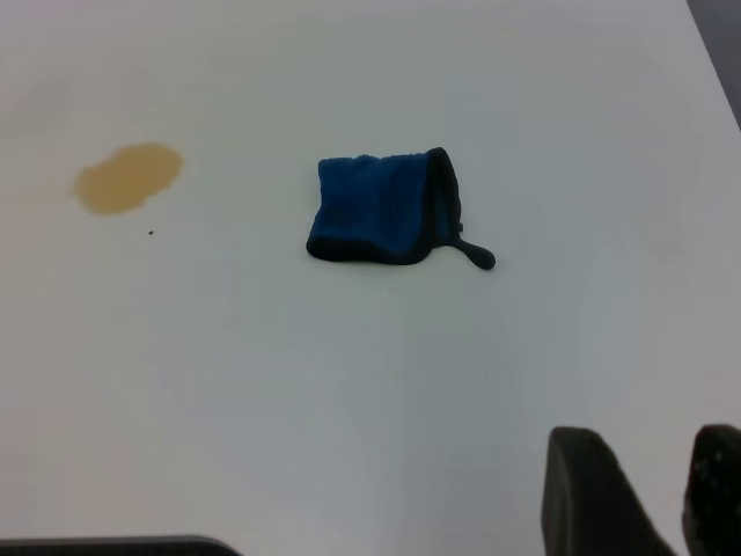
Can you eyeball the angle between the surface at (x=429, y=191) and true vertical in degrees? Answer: 70°
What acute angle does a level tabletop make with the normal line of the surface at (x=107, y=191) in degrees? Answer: 90°
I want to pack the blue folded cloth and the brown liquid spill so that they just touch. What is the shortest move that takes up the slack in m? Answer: 0.123 meters
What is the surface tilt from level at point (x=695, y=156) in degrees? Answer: 0°
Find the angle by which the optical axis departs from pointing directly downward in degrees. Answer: 33°
